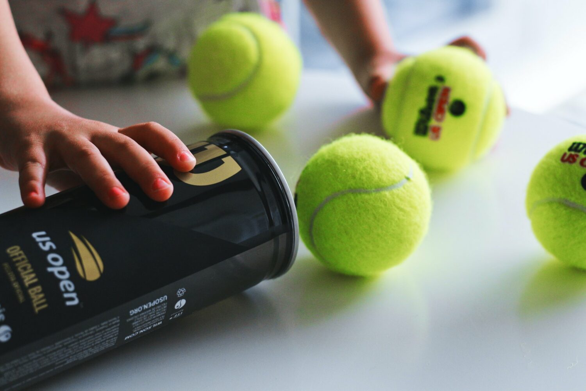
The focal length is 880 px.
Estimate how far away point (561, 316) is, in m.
0.436
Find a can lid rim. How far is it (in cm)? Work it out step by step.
Location: (286, 192)
Opposite edges: (245, 132), (292, 265)
Span in pixels = √((292 - 245)² + (265 - 132)²) = 141 px
Real span ≈ 6.7 cm
Depth = focal length · real span / span in pixels = 880 · 6.7 / 141 = 41.8 cm
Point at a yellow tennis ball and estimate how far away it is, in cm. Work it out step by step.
Location: (362, 204)
Opposite edges: (359, 135), (364, 275)
Span in pixels = √((364 - 359)² + (275 - 135)²) = 140 px
Real span ≈ 7.0 cm
Depth = focal length · real span / span in pixels = 880 · 7.0 / 140 = 44.0 cm
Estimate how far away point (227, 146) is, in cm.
42.5
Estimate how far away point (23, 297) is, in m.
0.362
